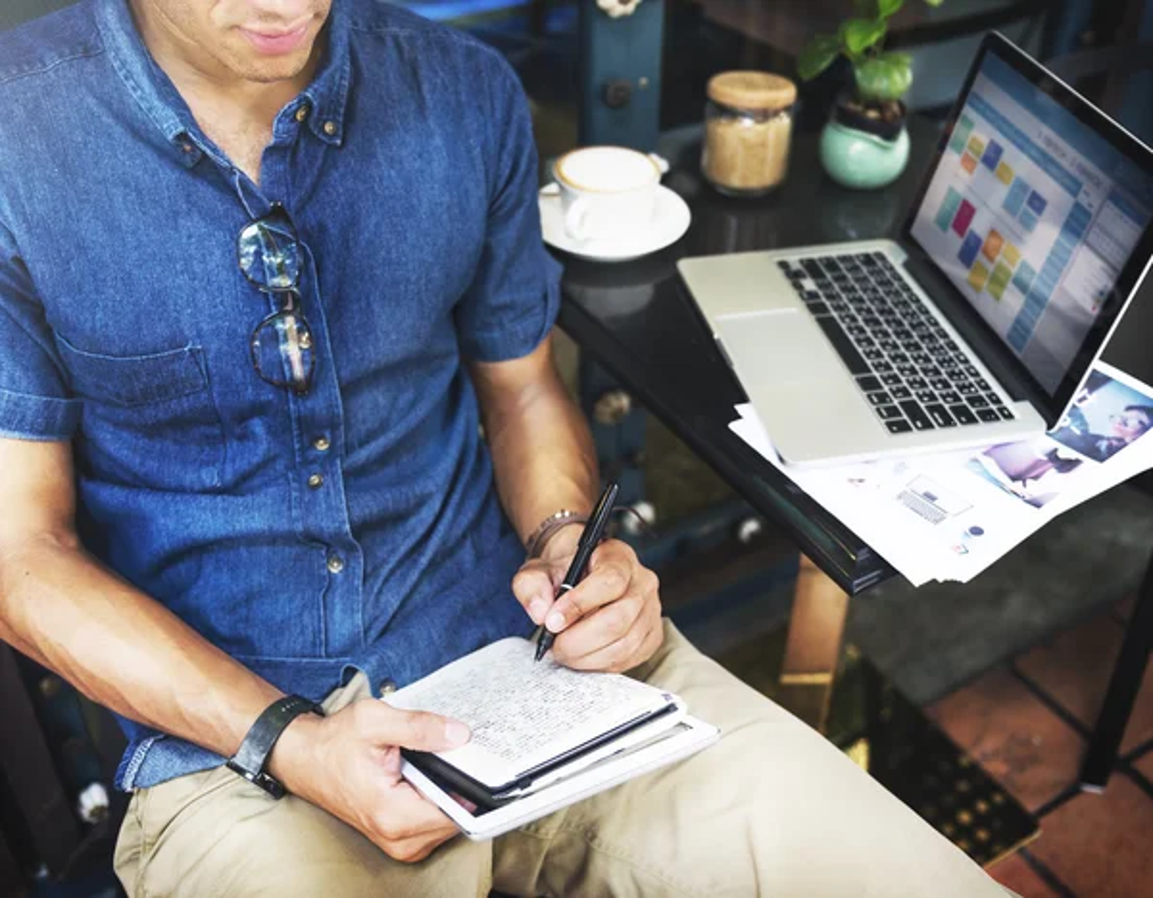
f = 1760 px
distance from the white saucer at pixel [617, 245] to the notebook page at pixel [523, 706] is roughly 1.7 ft
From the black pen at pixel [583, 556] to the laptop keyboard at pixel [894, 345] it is 1.1 ft.
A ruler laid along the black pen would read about 0.5 ft.
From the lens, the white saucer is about 5.3 ft away.
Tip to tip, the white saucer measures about 0.4 ft.
